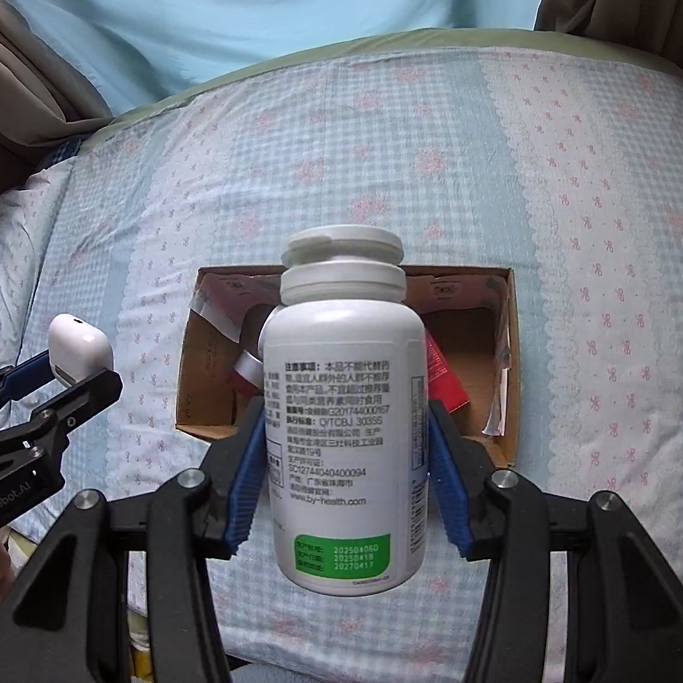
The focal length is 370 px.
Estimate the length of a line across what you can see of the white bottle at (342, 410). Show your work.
Real span: about 4.1 cm
Endpoints: (266, 414), (426, 407)
Span in pixels = sqrt((426 - 266)^2 + (414 - 407)^2) = 160 px
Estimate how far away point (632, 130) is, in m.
0.371
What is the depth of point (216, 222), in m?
0.511
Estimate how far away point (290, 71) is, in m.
0.566
